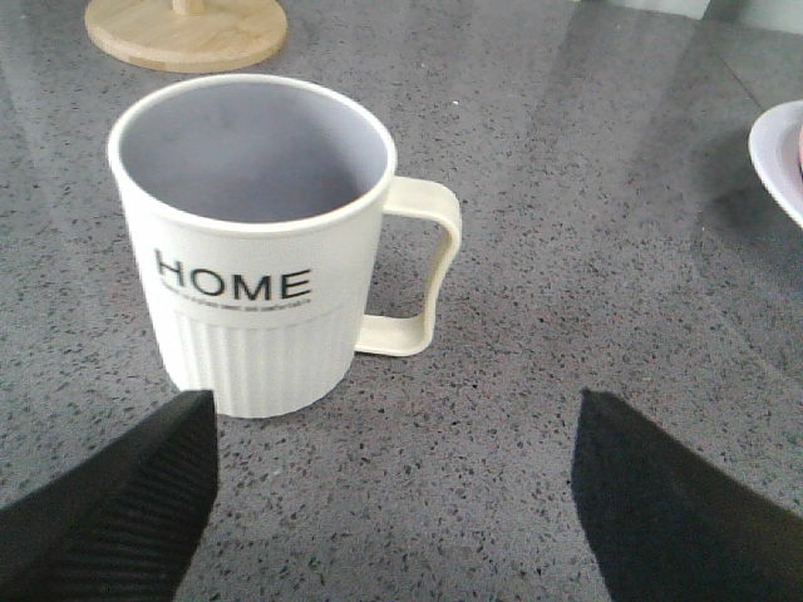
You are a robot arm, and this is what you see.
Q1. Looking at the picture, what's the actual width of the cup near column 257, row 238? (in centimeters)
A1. 10.1

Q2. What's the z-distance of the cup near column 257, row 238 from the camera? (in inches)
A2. 6.4

